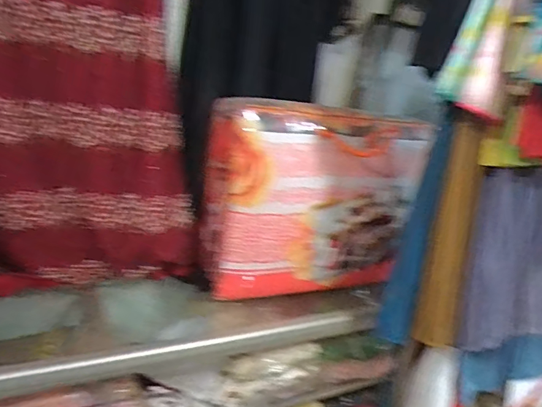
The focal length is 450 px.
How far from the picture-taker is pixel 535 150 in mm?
791

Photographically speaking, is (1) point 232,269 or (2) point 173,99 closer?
(1) point 232,269

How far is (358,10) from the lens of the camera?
1241 mm

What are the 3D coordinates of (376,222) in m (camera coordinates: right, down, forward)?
(0.257, 0.046, 1.079)

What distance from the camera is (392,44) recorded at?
4.533ft

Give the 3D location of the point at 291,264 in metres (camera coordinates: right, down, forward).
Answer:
(0.047, 0.138, 1.008)

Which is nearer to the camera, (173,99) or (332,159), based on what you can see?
(332,159)

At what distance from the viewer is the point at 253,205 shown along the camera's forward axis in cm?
93.4

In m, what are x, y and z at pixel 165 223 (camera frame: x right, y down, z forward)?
(-0.230, 0.043, 1.003)

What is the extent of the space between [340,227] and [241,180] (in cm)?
27.4

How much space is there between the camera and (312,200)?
98.4 centimetres

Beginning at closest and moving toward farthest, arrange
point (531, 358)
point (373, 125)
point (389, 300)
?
point (389, 300), point (373, 125), point (531, 358)

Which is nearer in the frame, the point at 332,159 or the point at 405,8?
the point at 332,159

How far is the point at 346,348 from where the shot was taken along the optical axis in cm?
106.1

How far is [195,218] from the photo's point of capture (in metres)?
1.064

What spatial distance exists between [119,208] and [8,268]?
236 mm

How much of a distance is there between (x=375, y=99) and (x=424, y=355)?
0.785m

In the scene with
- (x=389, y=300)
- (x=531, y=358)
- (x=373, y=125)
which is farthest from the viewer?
(x=531, y=358)

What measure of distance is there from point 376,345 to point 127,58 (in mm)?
905

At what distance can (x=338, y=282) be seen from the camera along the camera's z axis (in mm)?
1078

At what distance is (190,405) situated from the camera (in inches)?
35.85

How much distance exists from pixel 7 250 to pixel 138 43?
525 mm

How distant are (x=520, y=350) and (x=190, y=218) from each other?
97.8 cm
